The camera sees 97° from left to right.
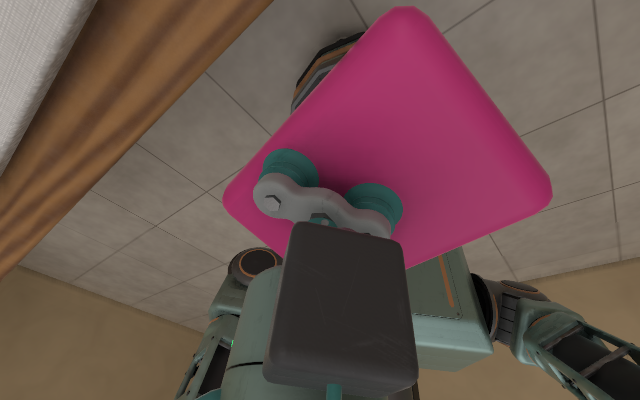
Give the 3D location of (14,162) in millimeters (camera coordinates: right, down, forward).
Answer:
(-650, -80, 609)

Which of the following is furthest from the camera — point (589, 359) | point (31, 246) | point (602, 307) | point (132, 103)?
point (602, 307)

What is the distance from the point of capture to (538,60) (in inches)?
40.60

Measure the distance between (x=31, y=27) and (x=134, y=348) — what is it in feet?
11.809

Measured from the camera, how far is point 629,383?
0.302 metres

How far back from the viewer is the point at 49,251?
7.744ft

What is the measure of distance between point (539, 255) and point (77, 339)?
3960 mm

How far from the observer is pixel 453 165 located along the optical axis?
0.427ft

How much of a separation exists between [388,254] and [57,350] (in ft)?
12.152

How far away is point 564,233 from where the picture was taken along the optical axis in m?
1.722

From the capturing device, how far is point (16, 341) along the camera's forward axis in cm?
240.4

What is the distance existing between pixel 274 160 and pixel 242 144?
132.9 cm

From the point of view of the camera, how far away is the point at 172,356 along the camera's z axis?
3.289 metres

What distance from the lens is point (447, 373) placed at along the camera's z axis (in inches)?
83.81

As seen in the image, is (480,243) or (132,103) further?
(480,243)

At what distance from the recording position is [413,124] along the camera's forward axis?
12.4cm

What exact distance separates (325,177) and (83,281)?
3.554m

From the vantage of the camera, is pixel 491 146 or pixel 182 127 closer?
pixel 491 146

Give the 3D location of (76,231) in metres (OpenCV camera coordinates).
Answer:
(-1.792, 0.232, 2.104)

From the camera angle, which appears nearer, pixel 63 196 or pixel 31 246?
pixel 63 196

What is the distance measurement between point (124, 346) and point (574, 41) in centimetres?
408.3

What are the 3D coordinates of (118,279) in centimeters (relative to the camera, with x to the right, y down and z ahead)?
(-187.8, 74.1, 266.5)

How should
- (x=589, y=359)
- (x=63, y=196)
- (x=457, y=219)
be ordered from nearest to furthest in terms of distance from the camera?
1. (x=457, y=219)
2. (x=589, y=359)
3. (x=63, y=196)
